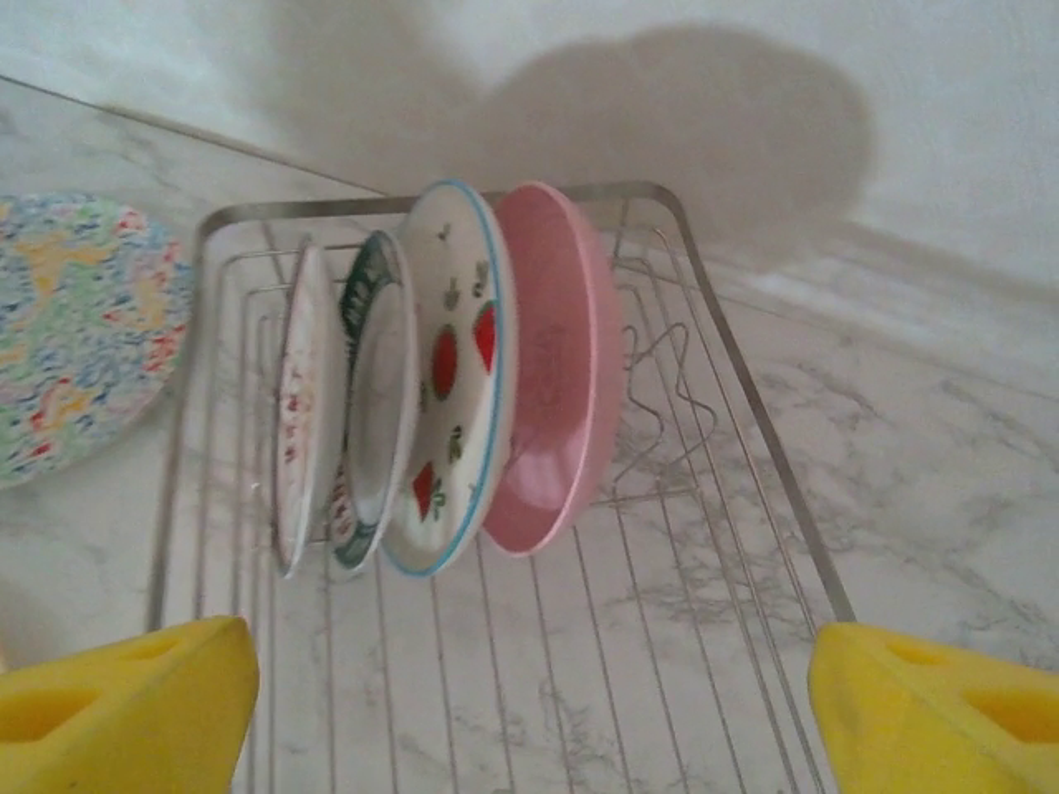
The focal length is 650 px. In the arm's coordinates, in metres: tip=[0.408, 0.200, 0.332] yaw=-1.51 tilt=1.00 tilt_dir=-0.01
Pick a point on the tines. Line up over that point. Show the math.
Tines: at (662, 389)
Spot straight below the gripper: (478, 770)
Offset right in the picture: about 0.127 m
Offset up in the picture: about 0.251 m
Picture right, in the arm's axes = (cos(yaw), sin(yaw)) = (cos(-1.51), sin(-1.51)) = (0.061, -0.998)
Picture up, in the arm's axes = (-sin(yaw), cos(yaw)) = (0.998, 0.061)
Move = offset right * picture right + offset up * picture up = 0.127 * (0.061, -0.998) + 0.251 * (0.998, 0.061) = (0.258, -0.111) m
Target = tip + move = (0.408, 0.200) + (0.258, -0.111) = (0.666, 0.089) m
Length of the move = sqrt(0.258^2 + (-0.111)^2) = 0.281 m
Lined up before moving (within 0.02 m)? 0.281 >= 0.02, so no
